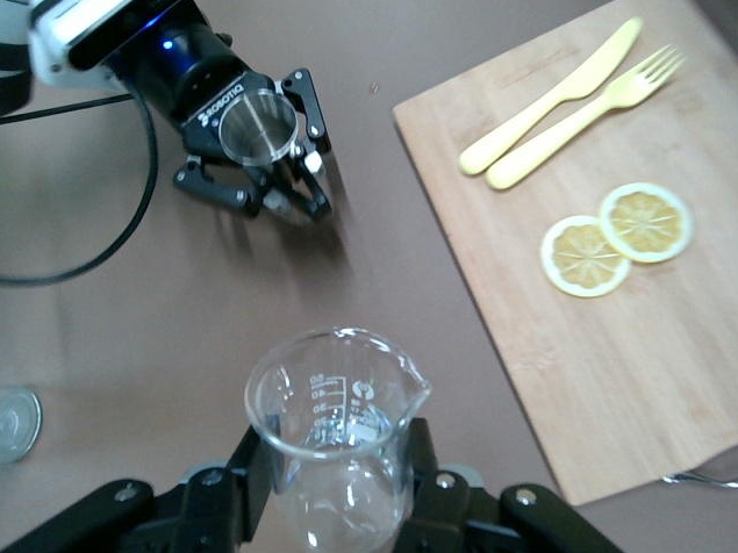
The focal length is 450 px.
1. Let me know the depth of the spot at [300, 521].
14.7 centimetres
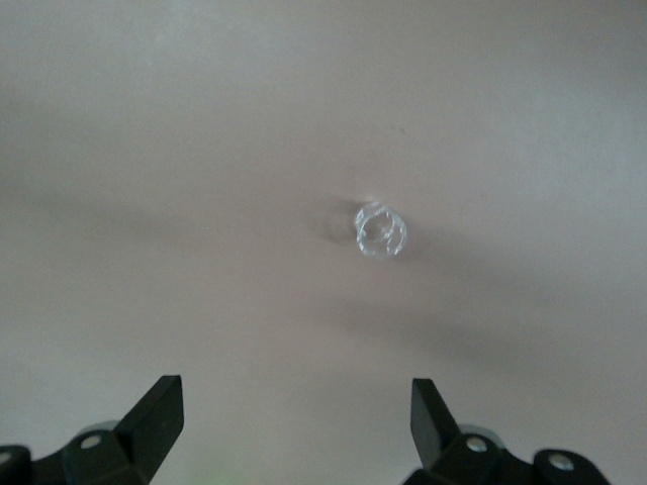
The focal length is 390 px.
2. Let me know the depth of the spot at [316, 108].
40.1 centimetres
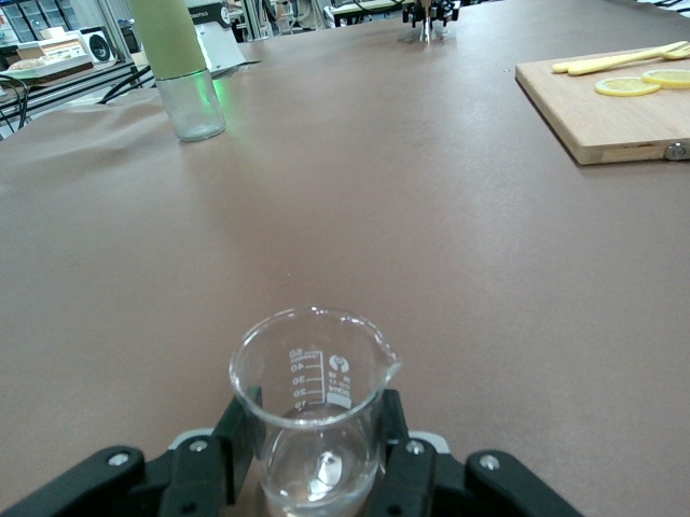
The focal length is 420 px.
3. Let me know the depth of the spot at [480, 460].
10.8 centimetres
